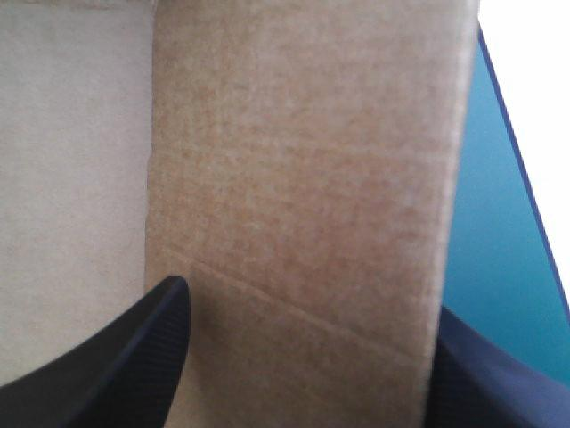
Looking at this photo, is the spot at (178, 274) or the spot at (386, 52) farther from where the picture was taken?
Answer:
the spot at (178, 274)
Tell me the distance from the viewpoint to the spot at (196, 321). No need to be exact.
Answer:
0.15 metres
For this image, determine the depth of the spot at (389, 178). No need to be exact.
Answer:
0.09 metres
Please report the distance between the lens and the spot at (433, 323). No need to be exact.
Answer:
0.08 metres
